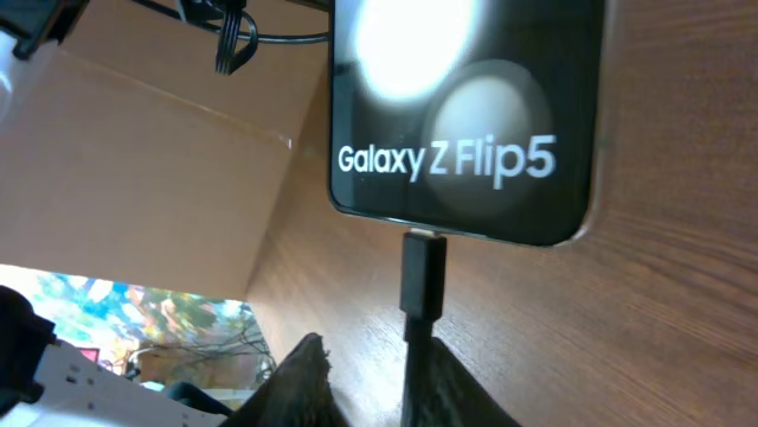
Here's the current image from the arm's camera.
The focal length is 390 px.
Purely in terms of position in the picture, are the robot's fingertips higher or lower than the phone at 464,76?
lower

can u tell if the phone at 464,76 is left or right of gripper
right

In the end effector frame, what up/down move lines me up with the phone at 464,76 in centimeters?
6.4 centimeters up

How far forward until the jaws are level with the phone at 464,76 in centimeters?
0.5 centimeters

